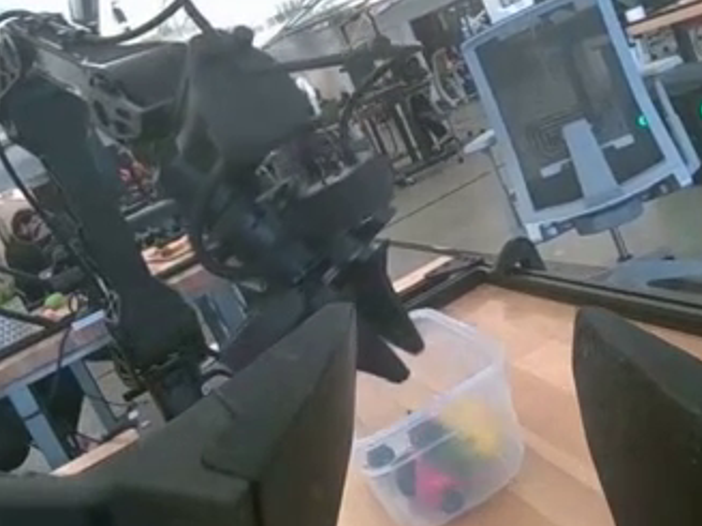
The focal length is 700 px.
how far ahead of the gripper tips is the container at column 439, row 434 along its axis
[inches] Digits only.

10.2

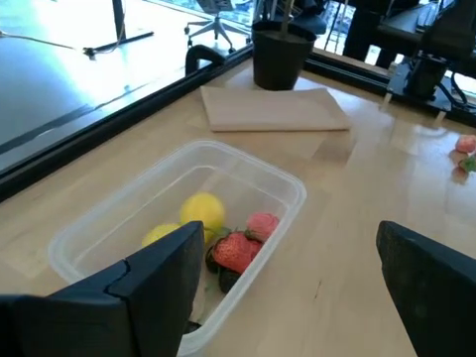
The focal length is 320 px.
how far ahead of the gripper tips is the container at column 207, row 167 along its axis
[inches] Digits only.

7.8

